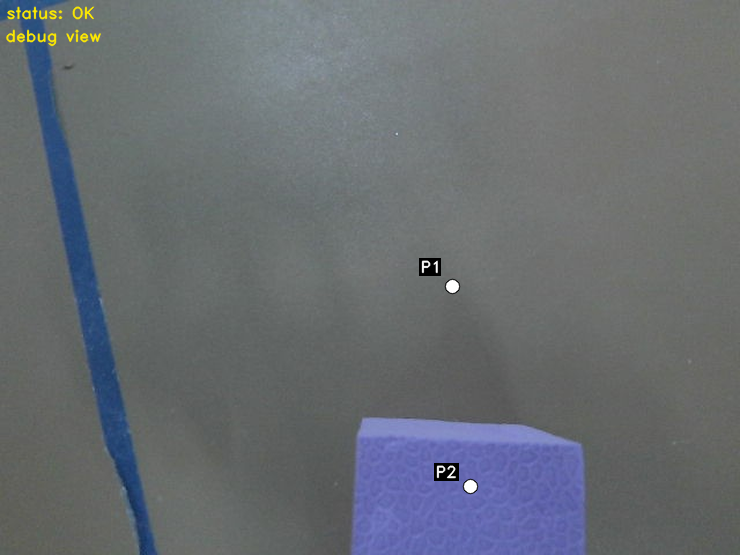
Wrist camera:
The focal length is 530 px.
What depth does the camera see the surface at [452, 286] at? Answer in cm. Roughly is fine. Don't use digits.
Twenty-one centimetres
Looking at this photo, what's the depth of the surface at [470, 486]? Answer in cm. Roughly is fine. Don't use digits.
Thirteen centimetres
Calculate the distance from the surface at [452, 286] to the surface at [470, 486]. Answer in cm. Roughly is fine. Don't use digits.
Nine centimetres
